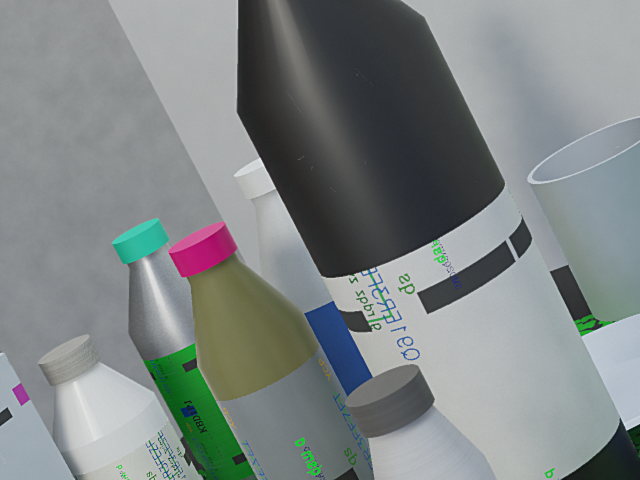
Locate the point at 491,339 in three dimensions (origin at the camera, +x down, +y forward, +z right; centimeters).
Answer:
(4.1, 79.0, 7.0)

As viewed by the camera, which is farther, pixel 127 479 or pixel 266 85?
pixel 127 479

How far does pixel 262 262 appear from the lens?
98.0 centimetres

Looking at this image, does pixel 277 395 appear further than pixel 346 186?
Yes

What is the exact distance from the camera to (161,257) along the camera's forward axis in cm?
108.9

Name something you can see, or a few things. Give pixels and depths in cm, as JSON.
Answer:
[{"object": "bottle", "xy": [109, 420], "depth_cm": 98.1}]

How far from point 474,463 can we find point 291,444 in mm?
210

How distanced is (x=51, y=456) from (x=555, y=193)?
0.32m

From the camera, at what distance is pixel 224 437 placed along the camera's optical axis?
1092 mm

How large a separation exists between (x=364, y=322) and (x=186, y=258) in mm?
121

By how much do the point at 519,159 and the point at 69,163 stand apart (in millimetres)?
2913

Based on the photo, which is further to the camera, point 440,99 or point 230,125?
point 230,125

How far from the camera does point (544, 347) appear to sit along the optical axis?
0.80 meters

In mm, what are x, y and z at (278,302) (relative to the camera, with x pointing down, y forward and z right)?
(29, 900, -19)

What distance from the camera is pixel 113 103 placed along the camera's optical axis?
4225 mm

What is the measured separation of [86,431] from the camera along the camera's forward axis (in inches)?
38.63

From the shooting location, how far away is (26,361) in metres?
4.23

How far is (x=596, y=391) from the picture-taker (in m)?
0.82
